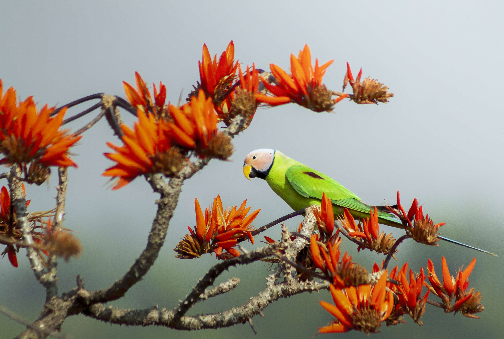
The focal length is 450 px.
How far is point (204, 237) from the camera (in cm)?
61.6
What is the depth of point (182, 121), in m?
0.44
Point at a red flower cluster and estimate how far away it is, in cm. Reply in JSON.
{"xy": [167, 139], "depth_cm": 45.2}
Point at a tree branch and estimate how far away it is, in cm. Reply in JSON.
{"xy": [24, 221], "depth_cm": 53.0}
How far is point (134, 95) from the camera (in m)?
0.53
